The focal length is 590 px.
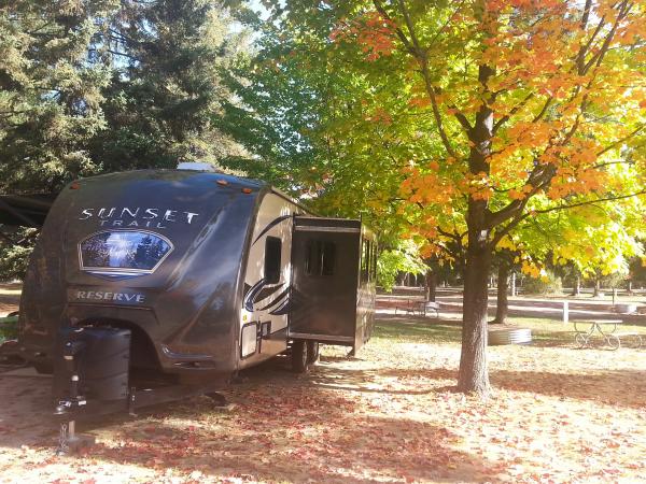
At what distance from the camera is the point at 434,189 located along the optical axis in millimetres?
7926

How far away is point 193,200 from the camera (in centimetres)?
666

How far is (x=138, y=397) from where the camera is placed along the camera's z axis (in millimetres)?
5848

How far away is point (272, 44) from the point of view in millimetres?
14367

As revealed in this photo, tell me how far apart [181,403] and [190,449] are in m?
1.96

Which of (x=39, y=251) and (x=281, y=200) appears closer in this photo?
(x=39, y=251)

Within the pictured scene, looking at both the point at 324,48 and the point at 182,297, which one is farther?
the point at 324,48

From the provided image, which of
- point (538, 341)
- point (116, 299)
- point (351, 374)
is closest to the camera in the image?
point (116, 299)

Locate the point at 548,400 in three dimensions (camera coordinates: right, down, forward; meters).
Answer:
(3.37, 2.38, 8.77)

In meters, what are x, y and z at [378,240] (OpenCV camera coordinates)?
(1.21, -0.04, 12.84)

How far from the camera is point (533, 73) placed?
718 centimetres

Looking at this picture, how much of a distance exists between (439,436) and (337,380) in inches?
134

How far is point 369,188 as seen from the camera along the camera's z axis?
10.3 meters

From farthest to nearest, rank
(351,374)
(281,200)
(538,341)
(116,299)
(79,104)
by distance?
1. (79,104)
2. (538,341)
3. (351,374)
4. (281,200)
5. (116,299)

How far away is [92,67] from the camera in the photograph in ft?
69.7

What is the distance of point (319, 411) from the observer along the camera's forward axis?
759cm

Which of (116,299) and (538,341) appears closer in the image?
(116,299)

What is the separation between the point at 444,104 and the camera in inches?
340

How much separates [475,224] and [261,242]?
354cm

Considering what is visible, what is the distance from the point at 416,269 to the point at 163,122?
10.7m

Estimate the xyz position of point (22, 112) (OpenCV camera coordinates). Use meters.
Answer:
(-9.88, -4.26, 19.23)

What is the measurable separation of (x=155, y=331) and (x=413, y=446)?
9.67 feet

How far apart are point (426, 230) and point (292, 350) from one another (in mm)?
3164
